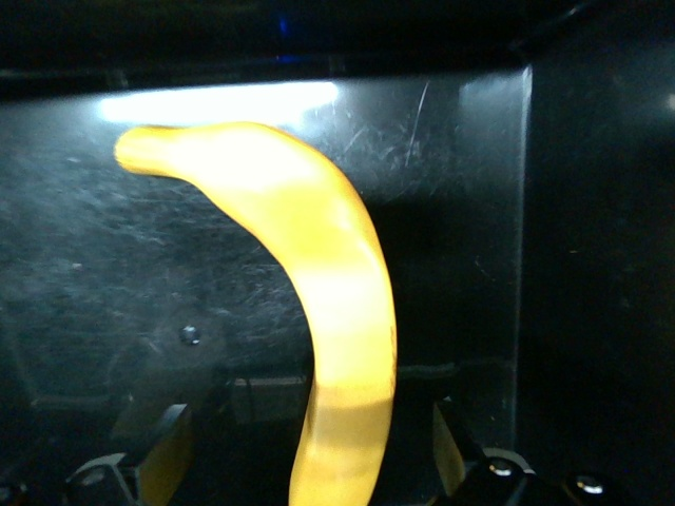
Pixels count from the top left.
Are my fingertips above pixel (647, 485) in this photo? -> Yes.
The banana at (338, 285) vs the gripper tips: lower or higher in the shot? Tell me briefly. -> The banana at (338, 285) is higher in the shot.
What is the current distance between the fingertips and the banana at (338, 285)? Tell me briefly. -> The banana at (338, 285) sits 5.8 cm from the gripper's fingertips.
